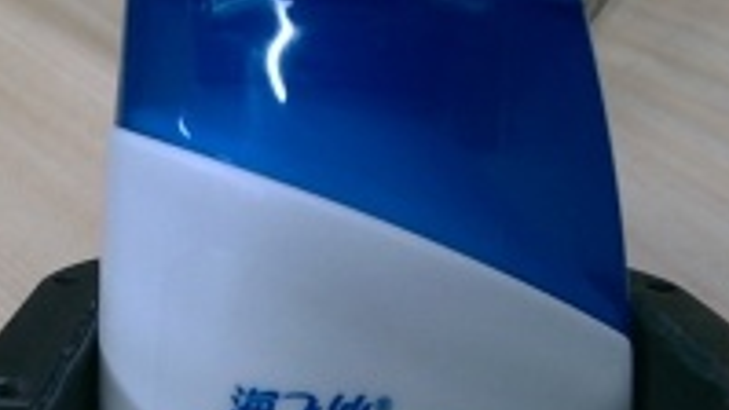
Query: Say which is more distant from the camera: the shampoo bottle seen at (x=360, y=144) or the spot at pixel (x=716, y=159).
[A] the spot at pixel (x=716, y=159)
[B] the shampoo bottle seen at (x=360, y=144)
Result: A
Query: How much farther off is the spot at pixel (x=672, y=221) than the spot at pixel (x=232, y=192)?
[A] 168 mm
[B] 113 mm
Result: B
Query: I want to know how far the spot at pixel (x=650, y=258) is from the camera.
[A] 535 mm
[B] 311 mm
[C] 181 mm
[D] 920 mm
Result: C
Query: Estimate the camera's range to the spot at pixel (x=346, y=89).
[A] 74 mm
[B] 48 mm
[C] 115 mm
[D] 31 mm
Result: A
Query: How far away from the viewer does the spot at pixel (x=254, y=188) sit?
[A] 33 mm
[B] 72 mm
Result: B
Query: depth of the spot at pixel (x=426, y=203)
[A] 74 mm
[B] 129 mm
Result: A
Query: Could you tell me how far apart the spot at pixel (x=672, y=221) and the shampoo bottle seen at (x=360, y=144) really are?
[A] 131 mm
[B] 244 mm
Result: A
